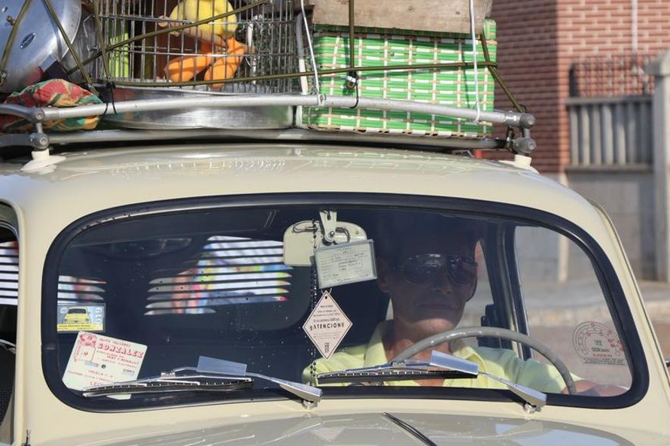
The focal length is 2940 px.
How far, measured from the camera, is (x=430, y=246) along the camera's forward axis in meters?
7.69

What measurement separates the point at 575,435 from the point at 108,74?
7.53ft

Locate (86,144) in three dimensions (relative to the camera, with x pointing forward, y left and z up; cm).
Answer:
(825, 70, 22)

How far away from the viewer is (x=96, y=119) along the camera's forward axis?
320 inches

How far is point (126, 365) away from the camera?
696 cm

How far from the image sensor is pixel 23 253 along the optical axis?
6.95 m

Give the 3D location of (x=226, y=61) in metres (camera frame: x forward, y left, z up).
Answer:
(8.84, 0.33, 0.49)

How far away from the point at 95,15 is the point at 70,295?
6.35ft

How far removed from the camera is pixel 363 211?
7478mm

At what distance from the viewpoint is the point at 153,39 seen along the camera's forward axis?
8.89 m

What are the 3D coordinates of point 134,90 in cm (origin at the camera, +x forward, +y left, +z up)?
(851, 58, 38)

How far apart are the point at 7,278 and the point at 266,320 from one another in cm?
97

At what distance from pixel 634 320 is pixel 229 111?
149cm

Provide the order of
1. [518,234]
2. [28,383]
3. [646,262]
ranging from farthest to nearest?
[646,262] → [518,234] → [28,383]

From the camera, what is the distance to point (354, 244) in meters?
7.44

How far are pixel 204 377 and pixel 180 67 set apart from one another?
204 centimetres

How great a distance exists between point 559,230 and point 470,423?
1.18 meters

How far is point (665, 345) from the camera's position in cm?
2556

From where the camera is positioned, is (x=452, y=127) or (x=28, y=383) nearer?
(x=28, y=383)

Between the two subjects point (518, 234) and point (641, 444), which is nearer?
point (641, 444)

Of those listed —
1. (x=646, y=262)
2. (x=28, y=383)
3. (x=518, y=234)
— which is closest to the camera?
(x=28, y=383)

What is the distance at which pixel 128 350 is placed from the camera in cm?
698
